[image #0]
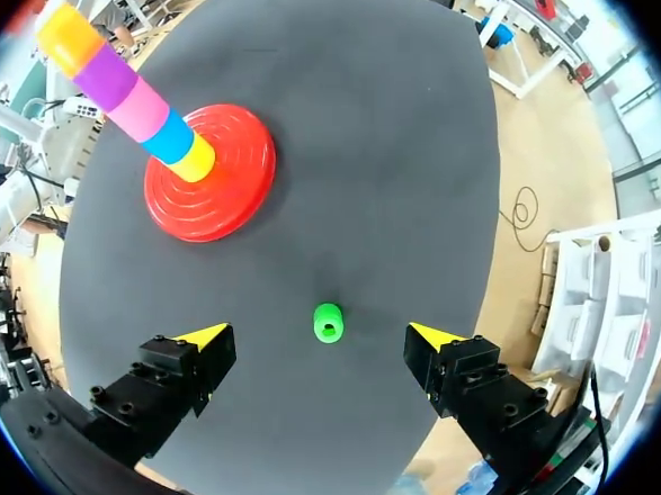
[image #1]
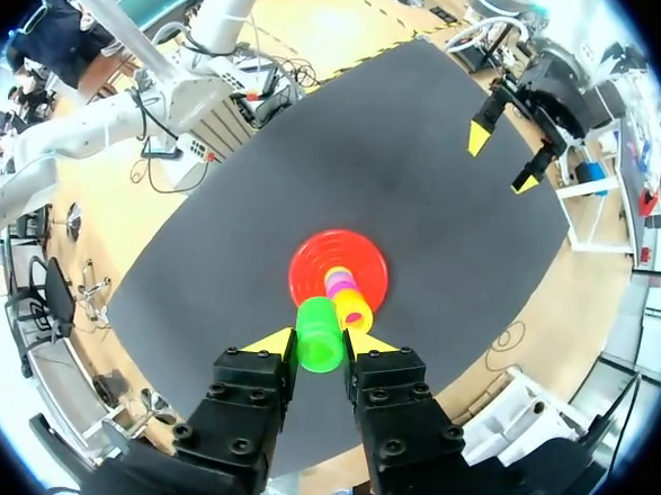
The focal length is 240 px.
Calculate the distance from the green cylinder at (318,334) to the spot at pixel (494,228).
18.4 inches

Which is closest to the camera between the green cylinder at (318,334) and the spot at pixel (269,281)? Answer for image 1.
the green cylinder at (318,334)

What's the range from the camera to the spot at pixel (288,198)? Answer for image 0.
9.8 inches

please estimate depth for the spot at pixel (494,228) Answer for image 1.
16.2 inches

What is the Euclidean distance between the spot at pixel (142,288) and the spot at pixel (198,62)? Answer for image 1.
21.2 inches

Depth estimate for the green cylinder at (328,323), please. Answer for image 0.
7.5 inches

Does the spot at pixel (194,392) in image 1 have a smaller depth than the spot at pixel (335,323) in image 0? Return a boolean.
false

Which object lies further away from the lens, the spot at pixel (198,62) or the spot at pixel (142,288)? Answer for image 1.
the spot at pixel (142,288)

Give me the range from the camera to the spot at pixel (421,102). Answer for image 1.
15.9 inches

